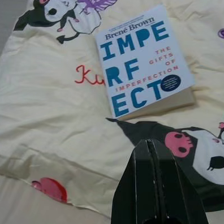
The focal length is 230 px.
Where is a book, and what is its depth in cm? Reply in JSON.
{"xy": [142, 60], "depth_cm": 40.3}
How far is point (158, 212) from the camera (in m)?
0.067
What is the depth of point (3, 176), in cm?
38.3
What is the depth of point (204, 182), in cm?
29.4
